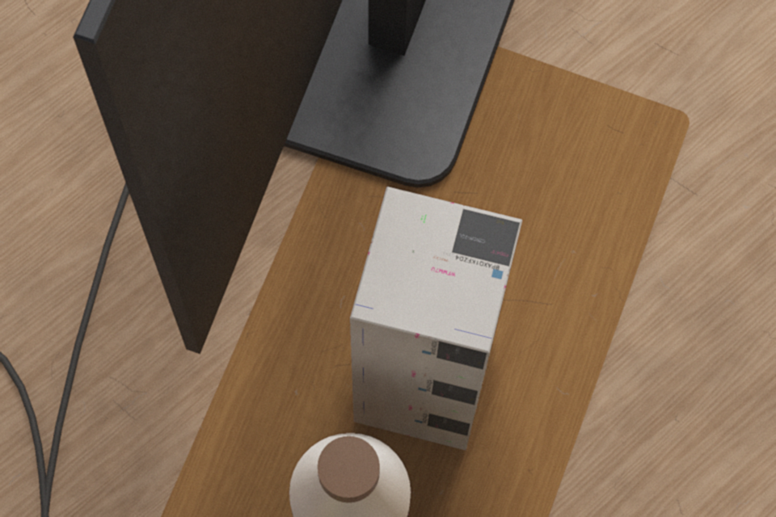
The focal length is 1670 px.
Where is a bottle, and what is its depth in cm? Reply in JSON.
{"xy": [350, 480], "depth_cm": 79.4}
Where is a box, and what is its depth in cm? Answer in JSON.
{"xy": [428, 315], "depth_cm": 81.3}
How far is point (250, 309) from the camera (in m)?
1.033
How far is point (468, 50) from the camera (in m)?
1.082
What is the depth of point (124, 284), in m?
1.038
